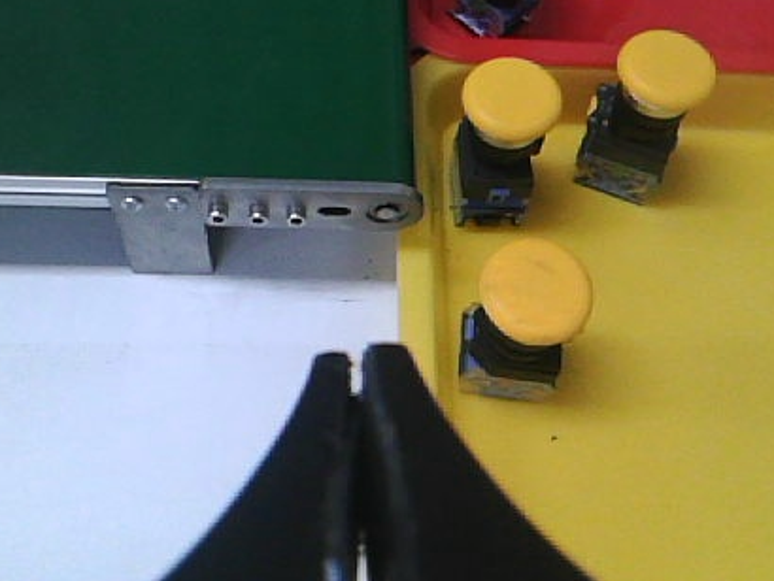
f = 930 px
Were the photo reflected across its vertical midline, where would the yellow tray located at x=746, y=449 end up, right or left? left
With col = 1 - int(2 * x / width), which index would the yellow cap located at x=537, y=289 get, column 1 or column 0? column 0
